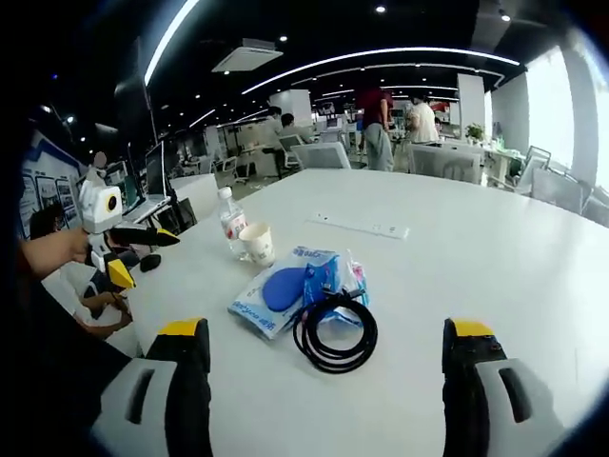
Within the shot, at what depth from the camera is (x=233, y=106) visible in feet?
15.870

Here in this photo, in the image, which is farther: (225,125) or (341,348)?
(225,125)

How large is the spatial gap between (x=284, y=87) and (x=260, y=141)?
189.2 centimetres

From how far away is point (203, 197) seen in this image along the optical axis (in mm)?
1917

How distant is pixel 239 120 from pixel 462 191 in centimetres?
638.1

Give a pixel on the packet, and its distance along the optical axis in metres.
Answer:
(285, 290), 0.356 metres

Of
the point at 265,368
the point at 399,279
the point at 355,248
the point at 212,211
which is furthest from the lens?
the point at 212,211

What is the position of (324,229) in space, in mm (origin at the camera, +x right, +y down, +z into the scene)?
(9, -8, 560)

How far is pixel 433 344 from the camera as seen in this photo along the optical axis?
0.762 feet

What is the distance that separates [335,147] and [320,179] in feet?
0.752

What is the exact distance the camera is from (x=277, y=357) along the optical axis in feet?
0.834

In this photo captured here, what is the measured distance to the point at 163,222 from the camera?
1.565 m

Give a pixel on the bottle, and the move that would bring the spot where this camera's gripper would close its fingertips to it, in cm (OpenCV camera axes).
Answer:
(229, 221), offset (-21.7, -8.1, 29.1)

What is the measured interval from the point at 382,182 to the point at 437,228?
433 mm

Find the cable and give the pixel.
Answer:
(335, 331)

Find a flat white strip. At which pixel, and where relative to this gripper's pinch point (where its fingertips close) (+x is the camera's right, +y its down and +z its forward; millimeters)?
(360, 226), offset (94, -74, 422)

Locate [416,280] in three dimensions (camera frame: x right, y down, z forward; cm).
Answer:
(18.1, 9.1, 35.0)

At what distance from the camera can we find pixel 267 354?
0.258 m

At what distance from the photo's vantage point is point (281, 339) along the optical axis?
283 mm

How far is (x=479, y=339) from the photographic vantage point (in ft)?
0.204

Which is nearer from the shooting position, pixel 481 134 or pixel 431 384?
pixel 431 384
